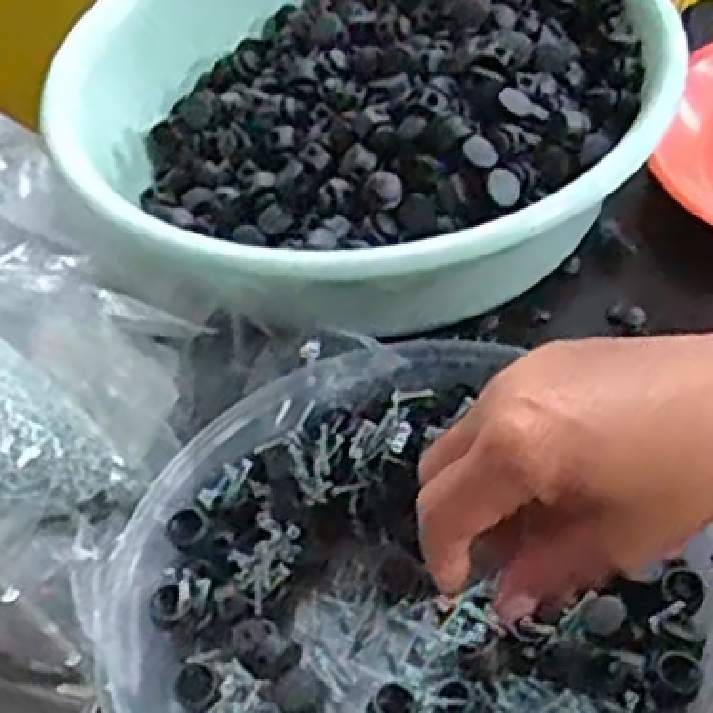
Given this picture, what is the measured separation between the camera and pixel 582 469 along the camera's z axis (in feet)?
1.026

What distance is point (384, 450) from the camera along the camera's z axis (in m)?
0.476

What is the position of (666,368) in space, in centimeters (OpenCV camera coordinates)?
(9.4, 0.4, 32.7)

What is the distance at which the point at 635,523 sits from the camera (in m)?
0.319

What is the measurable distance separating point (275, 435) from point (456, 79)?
0.598 ft

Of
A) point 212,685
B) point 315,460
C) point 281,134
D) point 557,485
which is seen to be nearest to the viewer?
point 557,485

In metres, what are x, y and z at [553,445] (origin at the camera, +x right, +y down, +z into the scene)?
(0.057, 0.026, 0.314)

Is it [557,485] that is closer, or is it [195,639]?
[557,485]

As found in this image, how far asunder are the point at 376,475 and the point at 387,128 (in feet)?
0.501

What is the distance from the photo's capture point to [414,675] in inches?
16.28

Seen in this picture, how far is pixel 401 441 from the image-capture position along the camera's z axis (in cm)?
47.6

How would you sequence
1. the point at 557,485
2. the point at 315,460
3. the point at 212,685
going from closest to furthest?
the point at 557,485 → the point at 212,685 → the point at 315,460

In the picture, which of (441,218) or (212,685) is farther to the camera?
(441,218)

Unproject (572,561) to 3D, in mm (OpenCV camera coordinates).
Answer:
(67, 64, 335)

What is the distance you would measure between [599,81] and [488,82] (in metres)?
0.065

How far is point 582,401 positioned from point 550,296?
0.788 feet

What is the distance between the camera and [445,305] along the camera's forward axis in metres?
0.517

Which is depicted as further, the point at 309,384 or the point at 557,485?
the point at 309,384

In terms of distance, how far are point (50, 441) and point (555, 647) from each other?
0.213m

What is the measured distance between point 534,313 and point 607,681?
203 millimetres

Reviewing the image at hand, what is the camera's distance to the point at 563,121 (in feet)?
1.632

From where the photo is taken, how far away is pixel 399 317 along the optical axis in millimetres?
513

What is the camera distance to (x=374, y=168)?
48.8 centimetres
